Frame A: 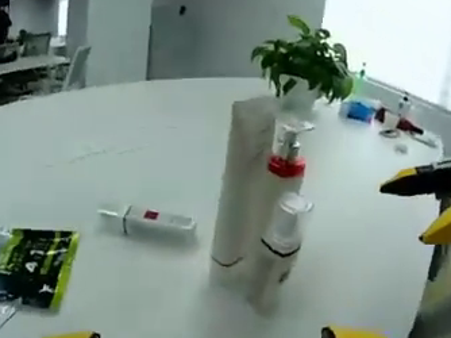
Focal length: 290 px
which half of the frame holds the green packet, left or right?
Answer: left
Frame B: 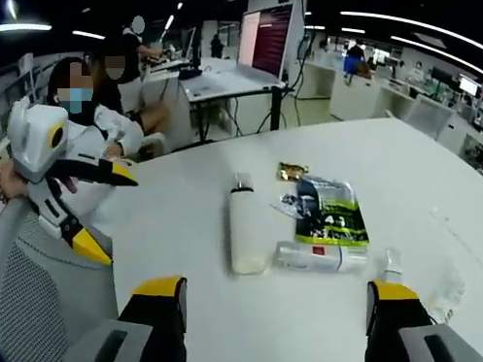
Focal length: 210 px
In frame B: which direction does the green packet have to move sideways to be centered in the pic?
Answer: left
